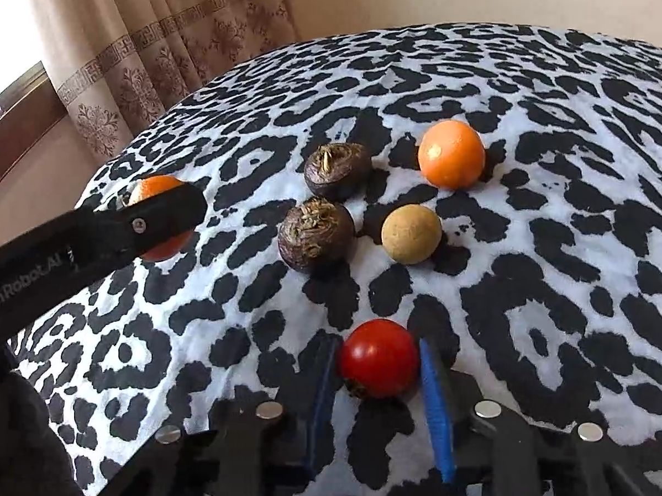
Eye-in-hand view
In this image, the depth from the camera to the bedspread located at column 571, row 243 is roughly one hundred forty-three millimetres.
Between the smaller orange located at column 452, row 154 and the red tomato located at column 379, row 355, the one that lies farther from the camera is the smaller orange.
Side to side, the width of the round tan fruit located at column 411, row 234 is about twenty-seven millimetres.
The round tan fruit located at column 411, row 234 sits one hundred forty-five millimetres from the camera.
